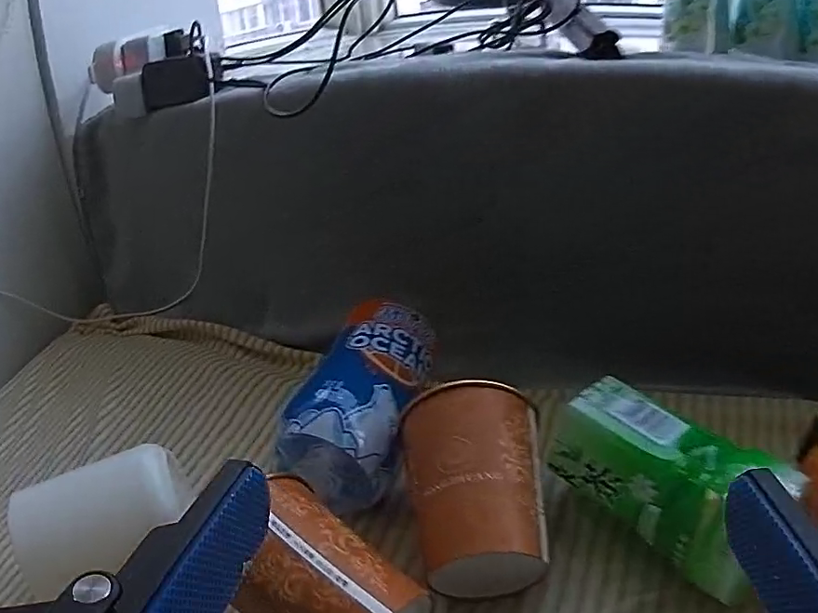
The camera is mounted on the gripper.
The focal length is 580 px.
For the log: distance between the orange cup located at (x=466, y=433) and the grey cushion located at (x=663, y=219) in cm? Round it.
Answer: 19
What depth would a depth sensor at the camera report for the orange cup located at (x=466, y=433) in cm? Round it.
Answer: 25
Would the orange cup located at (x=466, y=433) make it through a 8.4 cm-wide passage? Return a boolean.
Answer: True
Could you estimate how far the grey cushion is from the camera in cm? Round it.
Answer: 35
